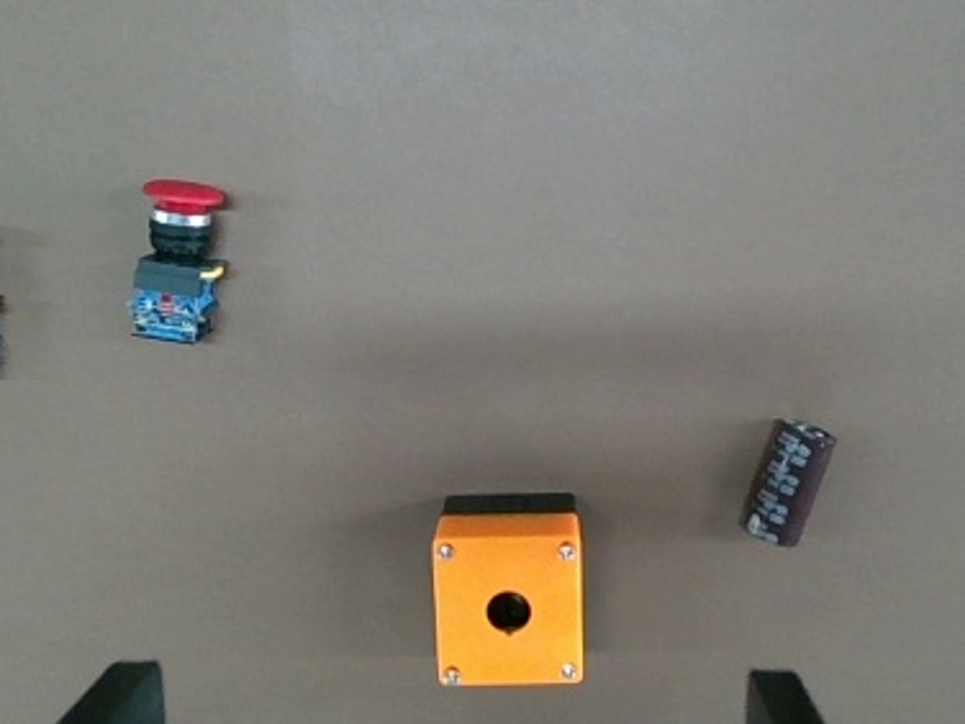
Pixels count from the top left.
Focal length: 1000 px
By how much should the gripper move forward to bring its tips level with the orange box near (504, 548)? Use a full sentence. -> Counting only the direction the gripper points, the orange box near (504, 548) is ahead of the jaw tips by 31.3 centimeters.
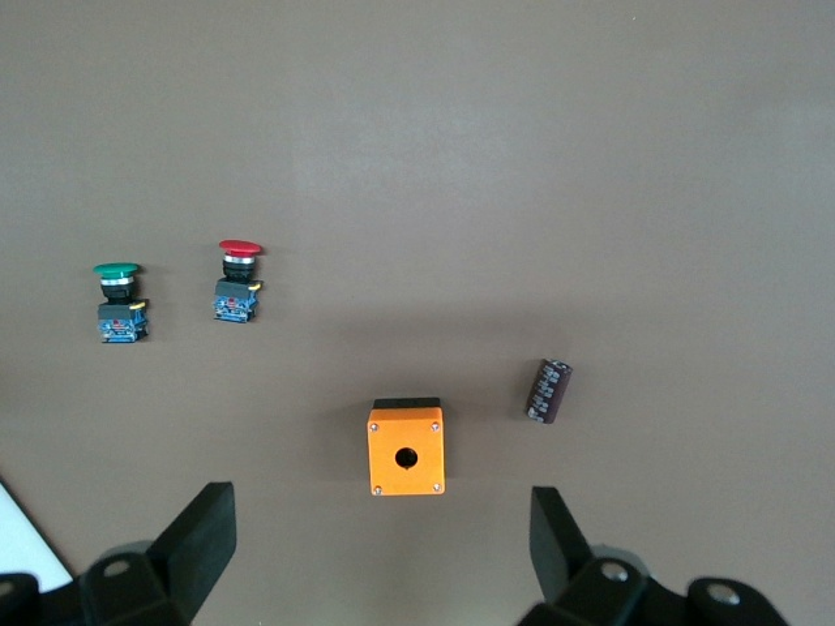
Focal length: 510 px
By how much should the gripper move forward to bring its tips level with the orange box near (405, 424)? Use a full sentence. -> Counting only the direction the gripper points, the orange box near (405, 424) is ahead of the jaw tips by 31.3 centimeters.
